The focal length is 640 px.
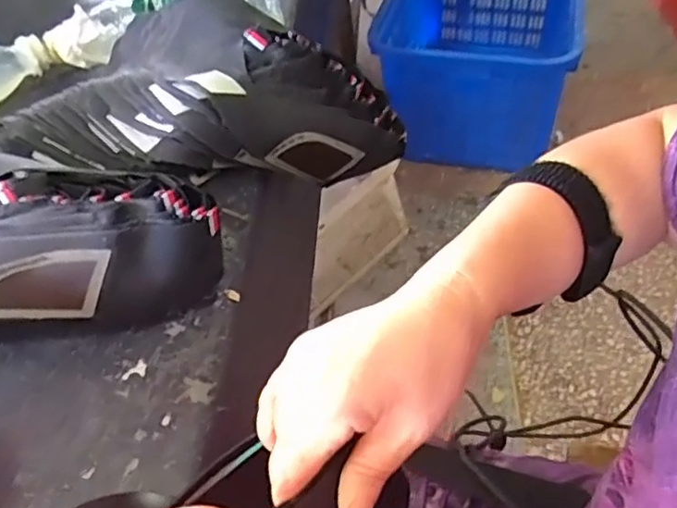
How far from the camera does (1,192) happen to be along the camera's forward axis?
0.425m

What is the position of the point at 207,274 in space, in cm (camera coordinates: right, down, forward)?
(-8.3, 1.3, 41.5)

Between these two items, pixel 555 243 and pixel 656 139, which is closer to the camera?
pixel 555 243

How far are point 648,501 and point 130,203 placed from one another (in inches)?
12.26

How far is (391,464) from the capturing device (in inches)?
10.04

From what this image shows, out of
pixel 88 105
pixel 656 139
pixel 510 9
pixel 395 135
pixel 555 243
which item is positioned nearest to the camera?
pixel 555 243

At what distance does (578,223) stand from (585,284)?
0.131 feet

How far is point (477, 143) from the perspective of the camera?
1.493 m

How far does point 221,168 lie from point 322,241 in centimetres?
56.3

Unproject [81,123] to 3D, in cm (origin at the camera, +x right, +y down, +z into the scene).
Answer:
(-20.0, -10.3, 51.1)

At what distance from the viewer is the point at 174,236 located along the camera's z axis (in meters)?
0.386

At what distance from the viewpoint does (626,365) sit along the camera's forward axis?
1.171 meters

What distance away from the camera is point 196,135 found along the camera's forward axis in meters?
0.480

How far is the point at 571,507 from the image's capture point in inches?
16.49

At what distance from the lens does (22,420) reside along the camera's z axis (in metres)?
0.384

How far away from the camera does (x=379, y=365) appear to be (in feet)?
0.795

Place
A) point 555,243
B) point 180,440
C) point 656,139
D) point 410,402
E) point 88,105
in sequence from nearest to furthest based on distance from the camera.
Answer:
point 410,402 < point 555,243 < point 656,139 < point 180,440 < point 88,105

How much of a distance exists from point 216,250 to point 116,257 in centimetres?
5.7

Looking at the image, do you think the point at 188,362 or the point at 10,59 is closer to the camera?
the point at 188,362

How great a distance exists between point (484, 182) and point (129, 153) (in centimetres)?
109.4

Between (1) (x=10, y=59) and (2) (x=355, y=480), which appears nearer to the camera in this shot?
(2) (x=355, y=480)

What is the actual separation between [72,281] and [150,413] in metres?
0.089

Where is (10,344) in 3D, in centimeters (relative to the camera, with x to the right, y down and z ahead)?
(-20.7, 5.7, 42.5)
